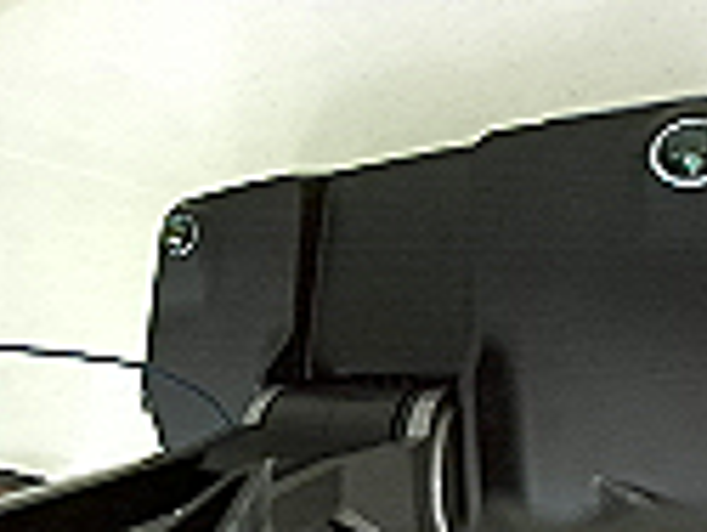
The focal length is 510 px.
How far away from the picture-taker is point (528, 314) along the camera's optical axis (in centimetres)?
42.1

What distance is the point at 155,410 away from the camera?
615 millimetres

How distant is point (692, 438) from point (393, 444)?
21.5cm

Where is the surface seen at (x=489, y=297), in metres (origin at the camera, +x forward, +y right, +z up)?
(0.436, 0.116, -0.027)

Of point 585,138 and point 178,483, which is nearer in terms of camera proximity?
point 178,483

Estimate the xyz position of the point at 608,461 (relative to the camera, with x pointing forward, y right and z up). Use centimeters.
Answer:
(38.1, 19.0, -14.6)

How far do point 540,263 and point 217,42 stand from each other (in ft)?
2.88

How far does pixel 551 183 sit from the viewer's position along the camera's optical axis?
435 mm

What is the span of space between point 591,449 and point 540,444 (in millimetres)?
36

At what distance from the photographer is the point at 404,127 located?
829 mm

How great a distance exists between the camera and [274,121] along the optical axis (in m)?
0.95

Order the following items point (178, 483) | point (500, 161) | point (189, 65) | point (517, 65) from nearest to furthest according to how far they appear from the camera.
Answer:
1. point (178, 483)
2. point (500, 161)
3. point (517, 65)
4. point (189, 65)

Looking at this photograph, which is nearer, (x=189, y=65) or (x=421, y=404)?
(x=421, y=404)

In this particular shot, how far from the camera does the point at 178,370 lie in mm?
612

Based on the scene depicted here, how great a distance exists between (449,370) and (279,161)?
59.2 cm

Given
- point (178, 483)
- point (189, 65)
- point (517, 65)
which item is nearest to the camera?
point (178, 483)

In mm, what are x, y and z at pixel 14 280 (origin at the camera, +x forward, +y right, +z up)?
(1295, -858, -36)

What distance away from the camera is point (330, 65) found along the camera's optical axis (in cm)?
90.5

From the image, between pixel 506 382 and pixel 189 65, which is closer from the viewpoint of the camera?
pixel 506 382

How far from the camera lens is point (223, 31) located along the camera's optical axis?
3.408 feet

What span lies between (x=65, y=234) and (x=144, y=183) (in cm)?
28.2

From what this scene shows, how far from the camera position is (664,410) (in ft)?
1.23

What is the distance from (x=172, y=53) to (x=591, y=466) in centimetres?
110.5
